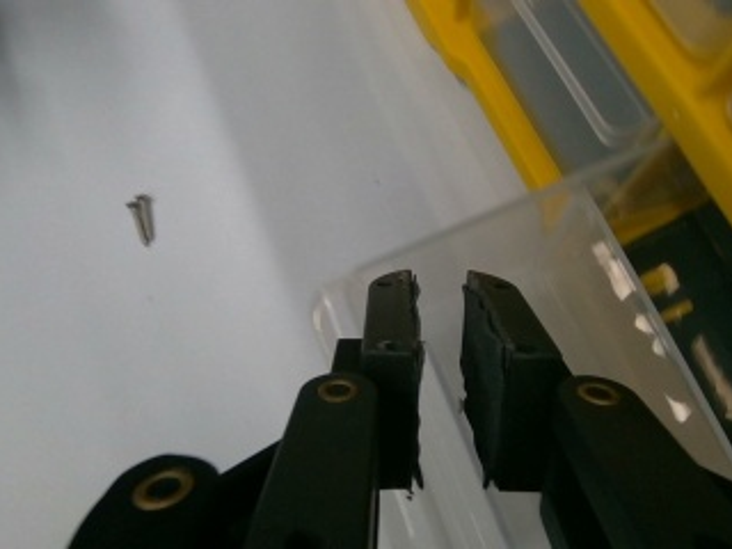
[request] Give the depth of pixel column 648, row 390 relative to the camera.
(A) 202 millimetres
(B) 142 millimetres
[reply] A
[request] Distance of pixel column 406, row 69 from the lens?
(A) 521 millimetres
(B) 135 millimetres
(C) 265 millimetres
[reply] C
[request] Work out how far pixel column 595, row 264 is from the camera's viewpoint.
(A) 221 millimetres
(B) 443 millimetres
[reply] A
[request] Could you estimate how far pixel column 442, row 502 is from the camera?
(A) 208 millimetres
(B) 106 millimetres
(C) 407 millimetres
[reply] A
